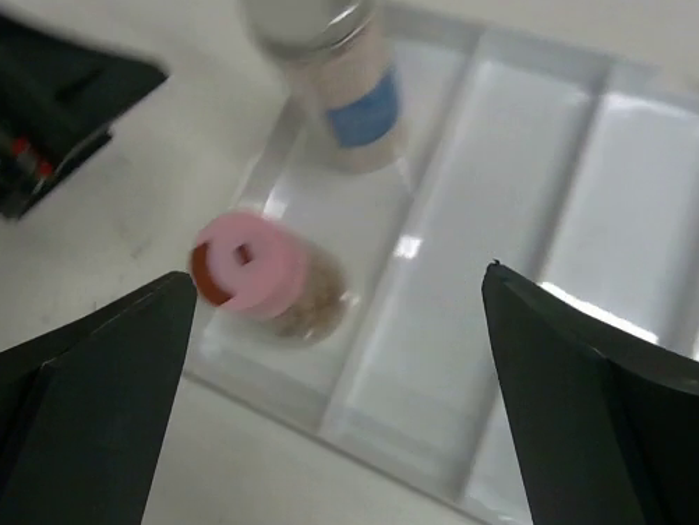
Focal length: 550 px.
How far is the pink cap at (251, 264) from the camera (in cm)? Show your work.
True size ≈ 5.0 cm
Opposite edges: (195, 246), (303, 282)
Apparent size = √((303 − 195)² + (282 − 246)²) = 114 px
Distance = focal length × true size ÷ apparent size = 550 × 5.0 ÷ 114 = 24.1 cm
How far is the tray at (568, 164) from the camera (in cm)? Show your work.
True size ≈ 28.4 cm
Opposite edges: (249, 174), (696, 336)
Apparent size = √((696 − 249)² + (336 − 174)²) = 475 px
Distance = focal length × true size ÷ apparent size = 550 × 28.4 ÷ 475 = 32.9 cm
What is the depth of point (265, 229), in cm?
24.1
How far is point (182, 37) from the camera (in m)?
0.424
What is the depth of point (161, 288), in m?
0.127
